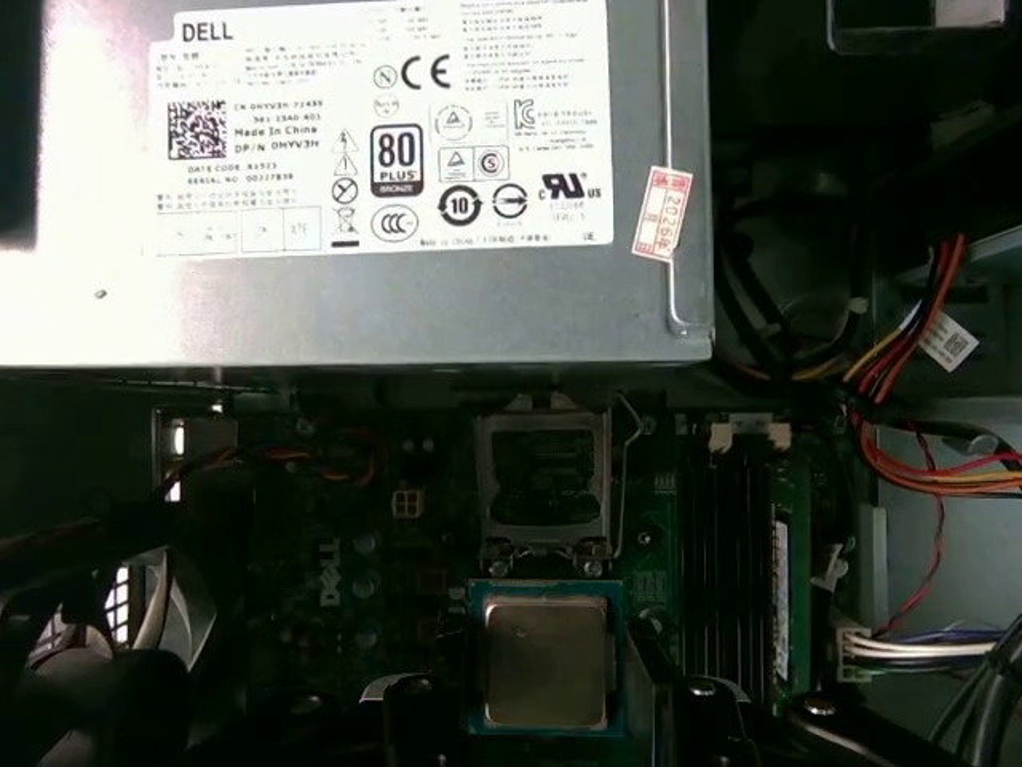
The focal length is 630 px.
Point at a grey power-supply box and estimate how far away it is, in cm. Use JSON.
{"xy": [427, 184], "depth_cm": 10.4}
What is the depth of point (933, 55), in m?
0.11
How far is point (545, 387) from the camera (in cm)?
21.2
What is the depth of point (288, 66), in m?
0.10
